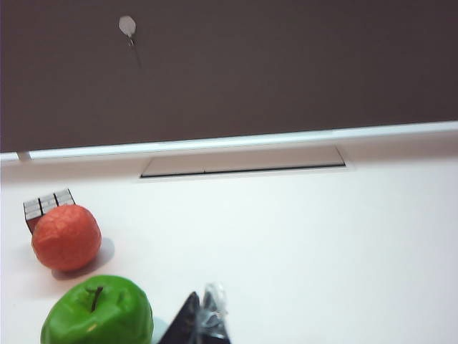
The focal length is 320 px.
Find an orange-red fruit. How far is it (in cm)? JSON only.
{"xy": [67, 236], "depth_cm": 35.8}
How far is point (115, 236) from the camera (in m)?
0.44
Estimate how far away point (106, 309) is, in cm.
24.0
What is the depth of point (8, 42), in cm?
62.3
